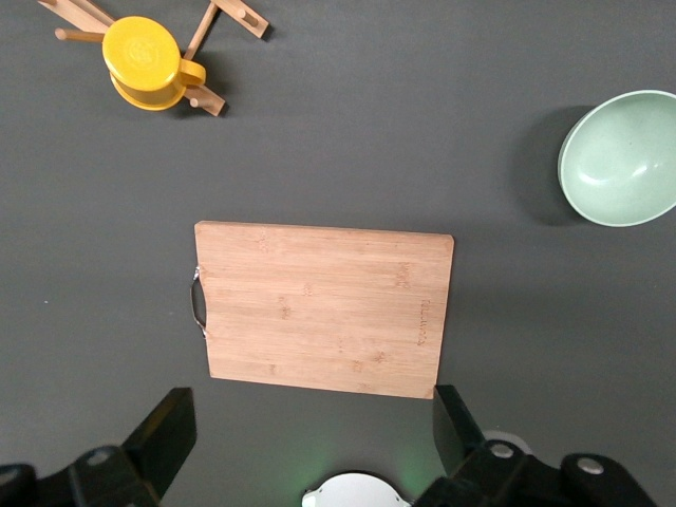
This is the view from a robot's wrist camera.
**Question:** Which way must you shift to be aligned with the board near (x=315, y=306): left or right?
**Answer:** Left.

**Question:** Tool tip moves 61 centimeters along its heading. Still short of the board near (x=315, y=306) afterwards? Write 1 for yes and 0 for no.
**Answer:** 0

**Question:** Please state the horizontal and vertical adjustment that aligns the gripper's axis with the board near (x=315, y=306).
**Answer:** Left by 2.5 centimeters / down by 3.7 centimeters.

